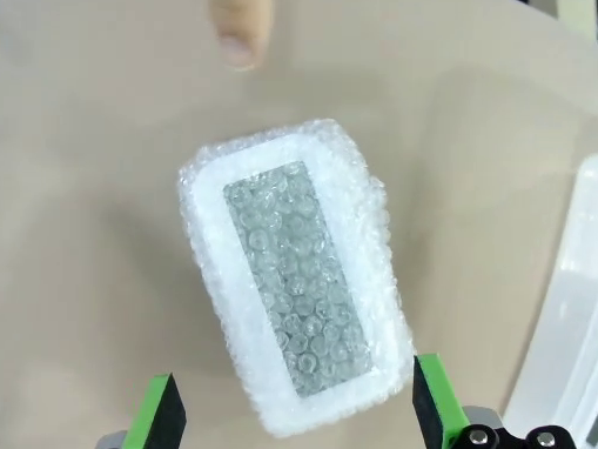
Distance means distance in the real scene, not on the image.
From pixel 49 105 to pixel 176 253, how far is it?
120 millimetres

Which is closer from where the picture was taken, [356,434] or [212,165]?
[212,165]

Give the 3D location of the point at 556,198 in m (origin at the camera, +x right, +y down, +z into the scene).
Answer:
(0.186, -0.022, 0.270)

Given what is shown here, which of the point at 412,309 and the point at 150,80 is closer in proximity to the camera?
the point at 150,80

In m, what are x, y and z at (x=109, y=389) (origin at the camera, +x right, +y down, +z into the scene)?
(-0.125, 0.108, 0.249)

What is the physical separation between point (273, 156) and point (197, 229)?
1.83 inches

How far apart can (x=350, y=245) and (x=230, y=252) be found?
5.4 centimetres

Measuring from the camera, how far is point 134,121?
22.7cm

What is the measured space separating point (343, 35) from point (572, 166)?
0.190 metres

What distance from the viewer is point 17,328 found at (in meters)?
0.234

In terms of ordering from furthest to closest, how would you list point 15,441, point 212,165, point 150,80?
point 15,441, point 150,80, point 212,165

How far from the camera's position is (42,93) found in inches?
8.48

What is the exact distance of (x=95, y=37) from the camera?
0.706 ft

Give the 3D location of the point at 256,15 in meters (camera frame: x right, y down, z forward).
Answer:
(-0.024, -0.121, 0.227)

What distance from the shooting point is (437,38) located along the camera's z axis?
0.243 m

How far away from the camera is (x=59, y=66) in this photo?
0.214 meters

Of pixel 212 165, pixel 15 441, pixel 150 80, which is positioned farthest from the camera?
pixel 15 441

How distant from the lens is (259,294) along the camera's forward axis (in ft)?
0.617

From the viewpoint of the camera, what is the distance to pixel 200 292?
24.7cm

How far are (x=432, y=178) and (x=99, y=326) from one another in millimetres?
228

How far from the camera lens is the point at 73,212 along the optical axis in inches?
9.01

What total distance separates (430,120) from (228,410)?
227 mm
